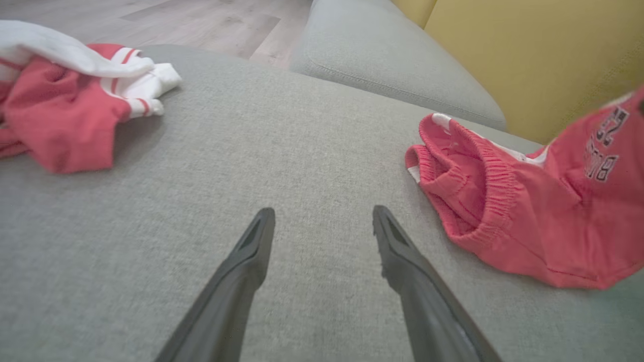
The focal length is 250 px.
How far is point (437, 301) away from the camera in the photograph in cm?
6.3

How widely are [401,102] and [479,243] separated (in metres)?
0.269

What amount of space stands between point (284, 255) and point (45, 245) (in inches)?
5.09

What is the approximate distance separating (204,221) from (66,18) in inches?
68.26

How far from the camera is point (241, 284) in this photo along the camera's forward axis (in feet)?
0.229

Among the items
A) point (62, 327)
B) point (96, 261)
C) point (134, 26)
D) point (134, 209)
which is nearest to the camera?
point (62, 327)

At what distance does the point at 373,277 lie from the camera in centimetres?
15.5

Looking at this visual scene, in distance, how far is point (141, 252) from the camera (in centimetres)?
13.4

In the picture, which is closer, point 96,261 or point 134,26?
point 96,261

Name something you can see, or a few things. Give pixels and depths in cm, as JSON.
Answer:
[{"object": "shorts", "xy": [530, 202], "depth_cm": 17.3}]

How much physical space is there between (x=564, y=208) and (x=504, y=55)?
0.762 m

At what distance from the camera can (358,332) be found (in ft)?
0.434

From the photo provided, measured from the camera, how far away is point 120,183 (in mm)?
160

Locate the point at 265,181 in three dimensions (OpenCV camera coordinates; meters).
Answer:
(-0.042, 0.000, 0.188)

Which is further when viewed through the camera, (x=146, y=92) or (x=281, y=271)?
(x=146, y=92)

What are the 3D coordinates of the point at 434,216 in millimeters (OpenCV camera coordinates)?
(93, 29, 203)

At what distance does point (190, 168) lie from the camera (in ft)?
0.592

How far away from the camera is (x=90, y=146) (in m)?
0.150
